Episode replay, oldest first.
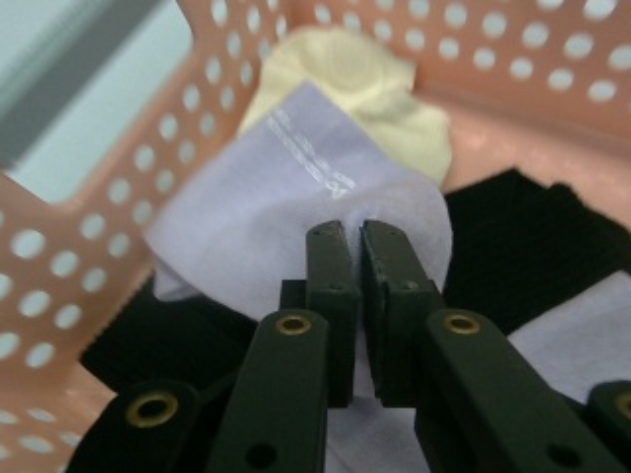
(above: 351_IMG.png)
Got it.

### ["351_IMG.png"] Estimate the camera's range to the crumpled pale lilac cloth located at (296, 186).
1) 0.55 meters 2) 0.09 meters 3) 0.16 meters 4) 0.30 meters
3

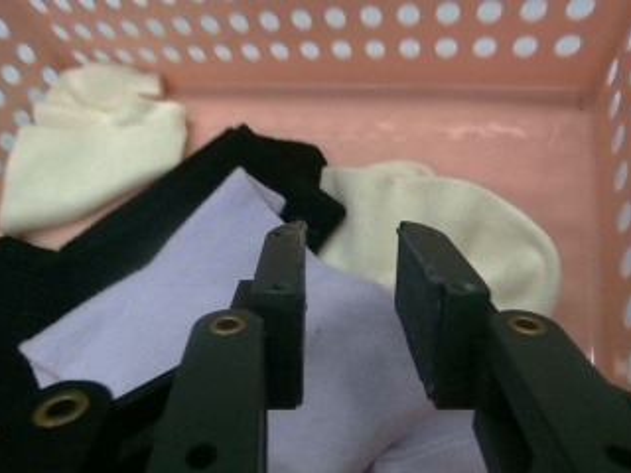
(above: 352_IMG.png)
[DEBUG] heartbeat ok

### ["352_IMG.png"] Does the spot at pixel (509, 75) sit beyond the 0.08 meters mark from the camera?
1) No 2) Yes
2

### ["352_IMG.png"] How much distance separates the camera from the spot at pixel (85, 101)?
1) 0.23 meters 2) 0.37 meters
1

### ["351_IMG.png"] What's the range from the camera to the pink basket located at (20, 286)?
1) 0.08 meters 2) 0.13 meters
2

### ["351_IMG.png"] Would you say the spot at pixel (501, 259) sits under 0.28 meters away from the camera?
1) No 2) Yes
2

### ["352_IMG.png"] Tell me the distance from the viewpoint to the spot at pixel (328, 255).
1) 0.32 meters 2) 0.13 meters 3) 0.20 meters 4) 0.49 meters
2

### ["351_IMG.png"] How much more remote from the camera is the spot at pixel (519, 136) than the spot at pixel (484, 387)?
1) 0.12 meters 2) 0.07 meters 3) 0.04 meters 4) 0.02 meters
1

